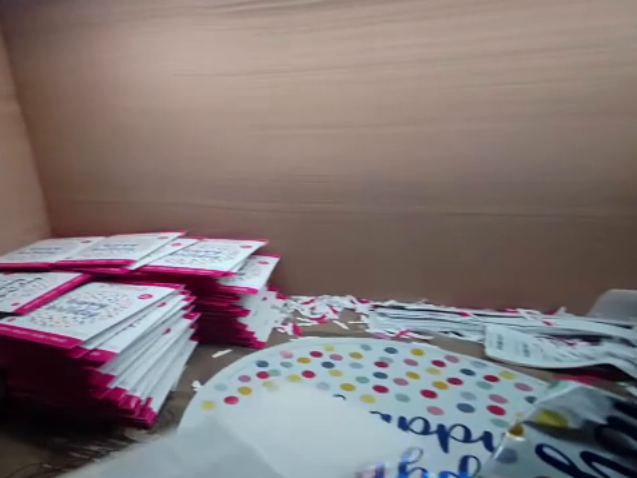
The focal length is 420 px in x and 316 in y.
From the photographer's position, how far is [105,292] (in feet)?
1.491

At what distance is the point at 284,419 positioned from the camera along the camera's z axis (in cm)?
40.6

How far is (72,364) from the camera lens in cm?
33.0

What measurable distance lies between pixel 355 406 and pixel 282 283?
0.335 meters

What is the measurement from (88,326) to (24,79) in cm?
54.8

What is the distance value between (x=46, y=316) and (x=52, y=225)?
0.401m

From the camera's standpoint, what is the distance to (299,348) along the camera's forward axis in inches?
22.00

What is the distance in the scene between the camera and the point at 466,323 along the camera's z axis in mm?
670

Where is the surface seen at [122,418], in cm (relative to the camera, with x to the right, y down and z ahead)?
(-18.1, 22.8, 34.3)

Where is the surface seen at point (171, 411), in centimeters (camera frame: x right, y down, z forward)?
(-14.7, 24.0, 39.2)

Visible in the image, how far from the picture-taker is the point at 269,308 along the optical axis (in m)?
0.677

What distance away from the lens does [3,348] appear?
34.6cm

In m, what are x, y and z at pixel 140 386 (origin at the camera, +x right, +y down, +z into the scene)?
(-0.172, 0.195, 0.370)

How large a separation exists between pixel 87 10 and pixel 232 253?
47.9 centimetres

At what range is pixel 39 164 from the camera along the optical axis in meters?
0.639

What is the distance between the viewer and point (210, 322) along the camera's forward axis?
0.531 meters

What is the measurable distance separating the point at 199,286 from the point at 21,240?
14.87 inches
